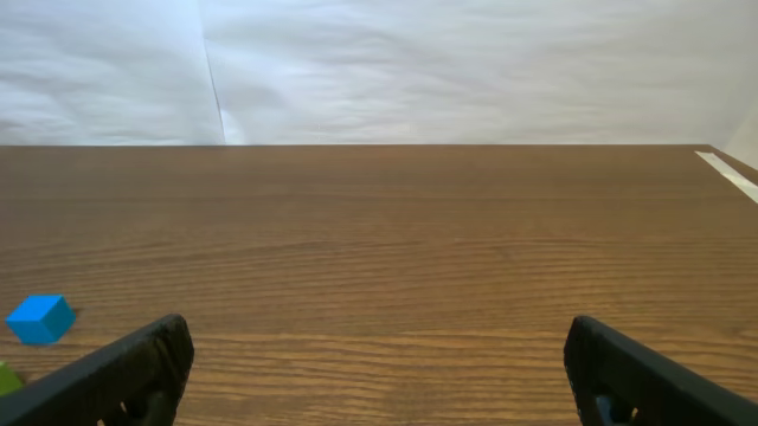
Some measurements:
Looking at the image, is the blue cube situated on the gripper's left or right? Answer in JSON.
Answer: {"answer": "left"}
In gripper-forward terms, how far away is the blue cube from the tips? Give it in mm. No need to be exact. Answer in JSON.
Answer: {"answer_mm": 141}
